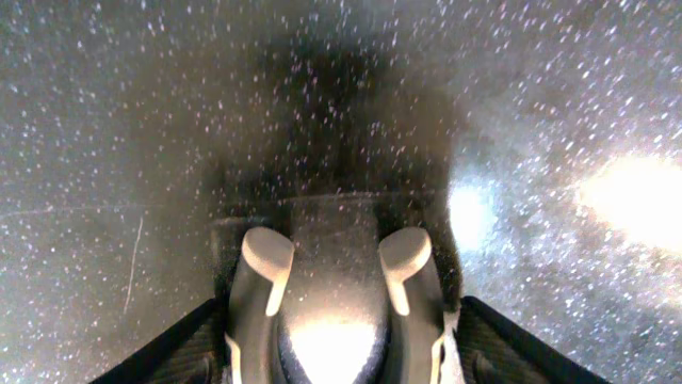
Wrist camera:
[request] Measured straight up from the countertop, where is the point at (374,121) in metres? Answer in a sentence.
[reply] It's 0.000 m up.
